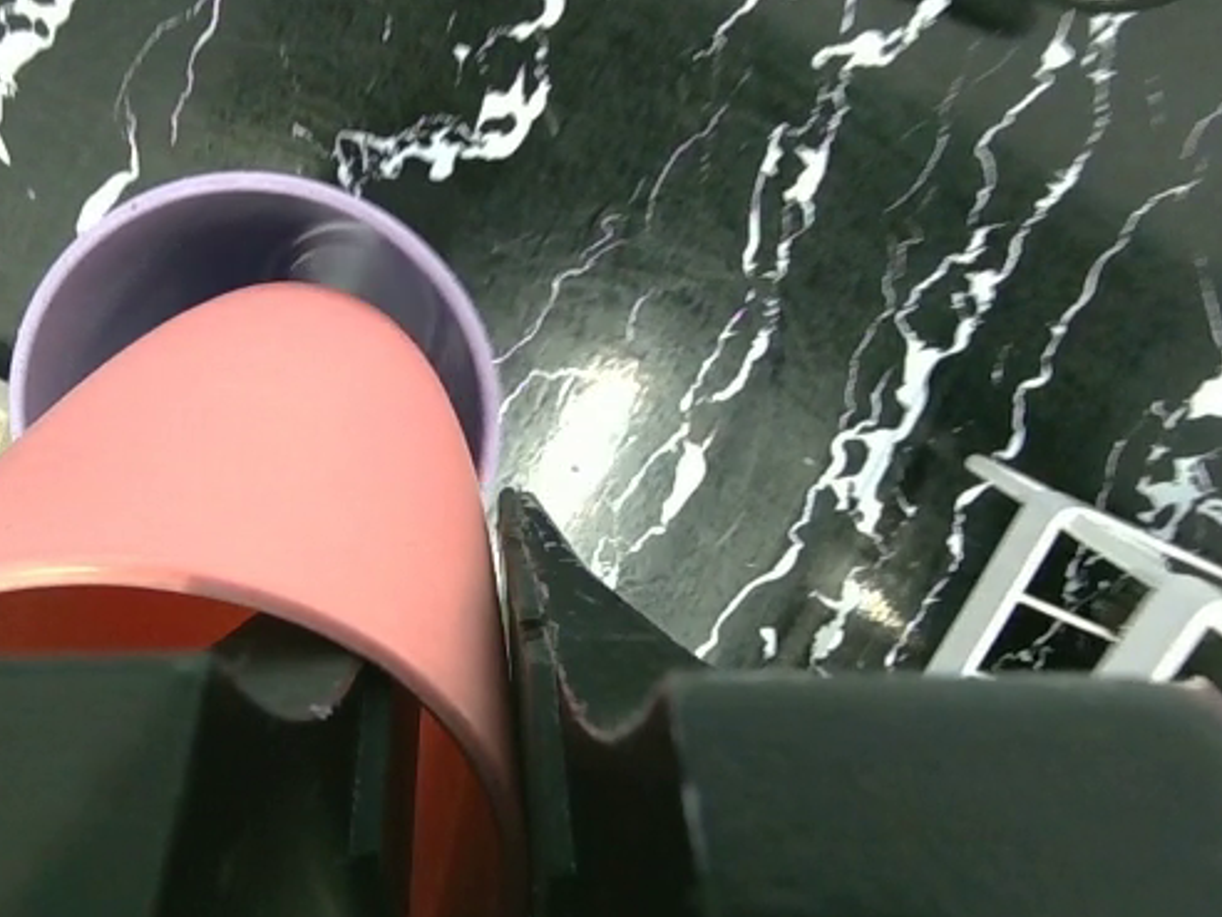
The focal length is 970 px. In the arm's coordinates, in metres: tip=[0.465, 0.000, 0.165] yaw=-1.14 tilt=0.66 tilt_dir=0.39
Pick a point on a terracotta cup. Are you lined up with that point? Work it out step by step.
Terracotta cup: pixel (267, 460)
Spot straight below the gripper: (470, 497)
Error right in the image ≈ -0.020 m
Error up in the image ≈ 0.024 m
Image right, in the arm's axes = (cos(yaw), sin(yaw)) = (cos(-1.14), sin(-1.14)) = (0.418, -0.909)
Image up, in the arm's axes = (-sin(yaw), cos(yaw)) = (0.909, 0.418)
Move = error right * image right + error up * image up = -0.020 * (0.418, -0.909) + 0.024 * (0.909, 0.418) = (0.013, 0.028) m
New position = tip + move = (0.465, 0.000) + (0.013, 0.028) = (0.478, 0.028) m
Distance to move = sqrt(0.013^2 + 0.028^2) = 0.031 m
Lined up (within 0.02 m)? 0.031 >= 0.02, so no
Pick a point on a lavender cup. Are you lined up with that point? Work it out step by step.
Lavender cup: pixel (194, 239)
Spot straight below the gripper: (470, 497)
Error right in the image ≈ -0.050 m
Error up in the image ≈ 0.036 m
Image right, in the arm's axes = (cos(yaw), sin(yaw)) = (cos(-1.14), sin(-1.14)) = (0.418, -0.909)
Image up, in the arm's axes = (-sin(yaw), cos(yaw)) = (0.909, 0.418)
Move = error right * image right + error up * image up = -0.050 * (0.418, -0.909) + 0.036 * (0.909, 0.418) = (0.012, 0.060) m
New position = tip + move = (0.465, 0.000) + (0.012, 0.060) = (0.477, 0.060) m
Distance to move = sqrt(0.012^2 + 0.060^2) = 0.061 m
Lined up (within 0.02 m)? 0.061 >= 0.02, so no
